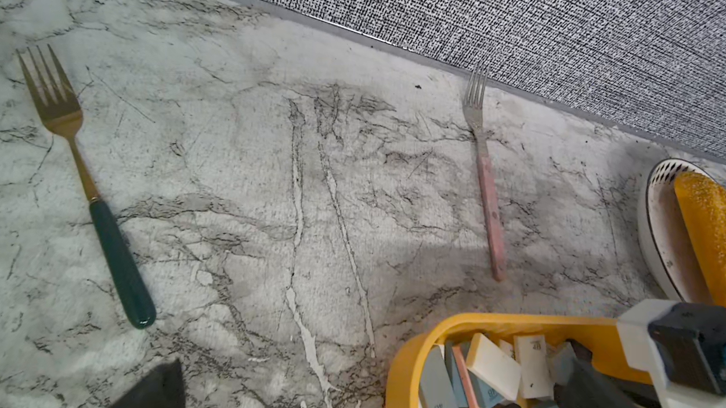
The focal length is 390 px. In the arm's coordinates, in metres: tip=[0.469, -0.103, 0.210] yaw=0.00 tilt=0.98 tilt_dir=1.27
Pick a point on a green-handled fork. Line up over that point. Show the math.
Green-handled fork: pixel (53, 97)
Going straight down, the gripper lands at: (245, 367)
Gap right in the image ~ -0.150 m
Gap up in the image ~ 0.157 m
Image right, in the arm's axes = (cos(yaw), sin(yaw)) = (cos(0.00), sin(0.00)) = (1.000, 0.000)
Image up, in the arm's axes = (-sin(yaw), cos(yaw)) = (0.000, 1.000)
Move = gap right * image right + gap up * image up = -0.150 * (1.000, 0.000) + 0.157 * (0.000, 1.000) = (-0.150, 0.157) m
Goal = tip + move = (0.469, -0.103) + (-0.150, 0.157) = (0.319, 0.054) m
Length of the move = sqrt((-0.150)**2 + 0.157**2) = 0.217 m
Lined up before the move (within 0.02 m)? 0.217 >= 0.02, so no
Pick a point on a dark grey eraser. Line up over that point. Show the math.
Dark grey eraser: pixel (436, 390)
Going straight down, the gripper lands at: (245, 367)
Gap right in the image ~ 0.131 m
Gap up in the image ~ -0.013 m
Image right, in the arm's axes = (cos(yaw), sin(yaw)) = (cos(0.00), sin(0.00)) = (1.000, 0.000)
Image up, in the arm's axes = (-sin(yaw), cos(yaw)) = (0.000, 1.000)
Move = gap right * image right + gap up * image up = 0.131 * (1.000, 0.000) + (-0.013) * (0.000, 1.000) = (0.131, -0.013) m
Goal = tip + move = (0.469, -0.103) + (0.131, -0.013) = (0.600, -0.116) m
Length of the move = sqrt(0.131**2 + (-0.013)**2) = 0.132 m
Lined up before the move (within 0.02 m)? 0.132 >= 0.02, so no
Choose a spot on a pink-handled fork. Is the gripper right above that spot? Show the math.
Pink-handled fork: pixel (475, 92)
Going straight down, the gripper lands at: (245, 367)
Gap right in the image ~ 0.213 m
Gap up in the image ~ 0.255 m
Image right, in the arm's axes = (cos(yaw), sin(yaw)) = (cos(0.00), sin(0.00)) = (1.000, 0.000)
Image up, in the arm's axes = (-sin(yaw), cos(yaw)) = (0.000, 1.000)
Move = gap right * image right + gap up * image up = 0.213 * (1.000, 0.000) + 0.255 * (0.000, 1.000) = (0.213, 0.255) m
Goal = tip + move = (0.469, -0.103) + (0.213, 0.255) = (0.682, 0.152) m
Length of the move = sqrt(0.213**2 + 0.255**2) = 0.332 m
Lined up (within 0.02 m)? 0.332 >= 0.02, so no
